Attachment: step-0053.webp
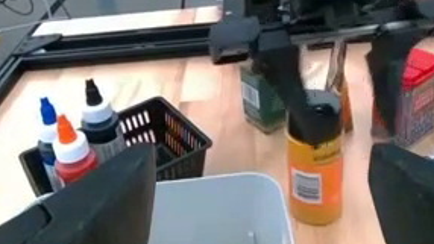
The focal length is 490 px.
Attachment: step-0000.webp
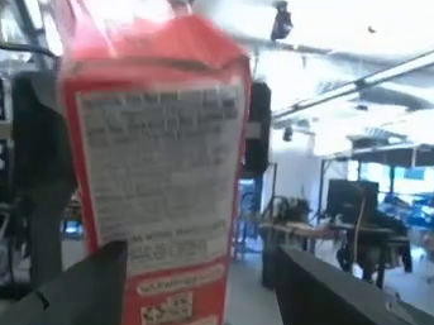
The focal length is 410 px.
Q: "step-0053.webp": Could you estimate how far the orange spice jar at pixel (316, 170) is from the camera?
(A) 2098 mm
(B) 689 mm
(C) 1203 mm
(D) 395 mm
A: D
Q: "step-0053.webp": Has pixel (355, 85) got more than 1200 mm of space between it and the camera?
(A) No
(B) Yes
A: A
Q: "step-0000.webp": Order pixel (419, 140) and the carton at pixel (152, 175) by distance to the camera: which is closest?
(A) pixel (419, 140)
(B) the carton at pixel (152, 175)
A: B
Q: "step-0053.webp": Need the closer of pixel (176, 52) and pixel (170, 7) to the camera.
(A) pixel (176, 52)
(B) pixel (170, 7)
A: A
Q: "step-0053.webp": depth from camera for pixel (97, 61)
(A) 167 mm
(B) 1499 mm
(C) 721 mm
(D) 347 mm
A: C
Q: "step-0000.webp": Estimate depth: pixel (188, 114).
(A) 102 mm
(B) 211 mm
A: A
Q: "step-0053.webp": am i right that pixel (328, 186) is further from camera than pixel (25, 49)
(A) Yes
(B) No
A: B
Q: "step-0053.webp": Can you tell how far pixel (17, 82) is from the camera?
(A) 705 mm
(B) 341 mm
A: A
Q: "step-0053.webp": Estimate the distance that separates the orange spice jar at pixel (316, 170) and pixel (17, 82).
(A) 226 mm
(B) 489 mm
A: B
